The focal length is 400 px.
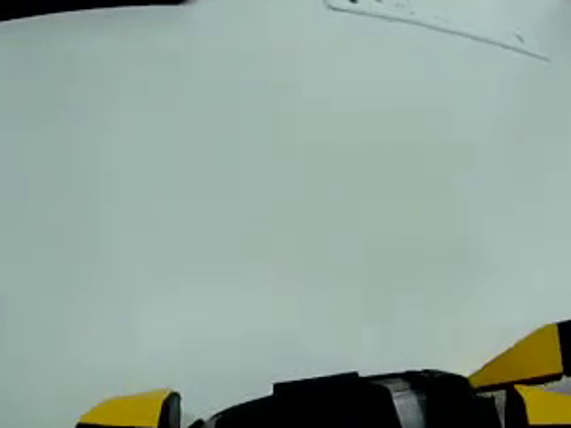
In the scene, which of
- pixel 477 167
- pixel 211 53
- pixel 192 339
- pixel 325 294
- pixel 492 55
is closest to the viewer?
pixel 192 339

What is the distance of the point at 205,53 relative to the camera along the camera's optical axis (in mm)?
286

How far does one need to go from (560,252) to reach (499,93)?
0.180 meters

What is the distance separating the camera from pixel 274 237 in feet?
0.656

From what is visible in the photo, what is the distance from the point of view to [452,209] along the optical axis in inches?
8.97

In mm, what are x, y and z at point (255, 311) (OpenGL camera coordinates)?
(-14, -43, -176)

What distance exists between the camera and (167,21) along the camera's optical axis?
1.019ft

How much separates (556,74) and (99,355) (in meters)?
0.540

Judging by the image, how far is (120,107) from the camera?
241 millimetres

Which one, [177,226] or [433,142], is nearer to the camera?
[177,226]

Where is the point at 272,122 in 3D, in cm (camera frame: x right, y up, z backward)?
(-0.9, 5.8, -25.0)

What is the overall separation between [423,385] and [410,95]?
260 millimetres

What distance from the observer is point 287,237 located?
201mm

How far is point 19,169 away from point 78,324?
0.357 ft

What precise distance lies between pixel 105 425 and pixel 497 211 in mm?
242

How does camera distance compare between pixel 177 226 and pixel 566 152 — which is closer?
pixel 177 226

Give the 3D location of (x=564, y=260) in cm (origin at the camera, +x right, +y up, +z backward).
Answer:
(18.1, -3.2, -21.6)

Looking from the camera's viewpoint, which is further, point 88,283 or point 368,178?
point 368,178

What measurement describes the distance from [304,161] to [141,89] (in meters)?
0.125

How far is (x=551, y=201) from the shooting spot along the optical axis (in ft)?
0.811

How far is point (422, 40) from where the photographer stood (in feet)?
1.183

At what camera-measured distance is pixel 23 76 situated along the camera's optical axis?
0.821 feet

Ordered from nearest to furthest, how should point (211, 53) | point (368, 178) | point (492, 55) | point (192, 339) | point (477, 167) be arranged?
point (192, 339), point (368, 178), point (477, 167), point (211, 53), point (492, 55)
